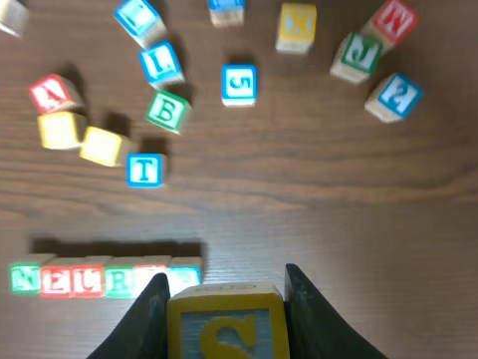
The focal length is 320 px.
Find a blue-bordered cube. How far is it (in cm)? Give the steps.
Location: (238, 74)
Opposite edges: (239, 65), (239, 105)
Size in the image = 105 − 65 = 40 px
Actual size ≈ 3.4 cm
Distance from the camera = focal length × actual size ÷ size in the image = 320 × 3.4 ÷ 40 = 27.2 cm
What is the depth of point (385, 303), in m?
0.32
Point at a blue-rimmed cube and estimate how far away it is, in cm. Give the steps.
Location: (395, 96)
Opposite edges: (377, 86), (410, 112)
Size in the image = √((410 − 377)² + (112 − 86)²) = 42 px
Actual size ≈ 3.6 cm
Distance from the camera = focal length × actual size ÷ size in the image = 320 × 3.6 ÷ 42 = 27.4 cm
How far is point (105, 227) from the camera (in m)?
0.33
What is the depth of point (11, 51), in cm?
32.5
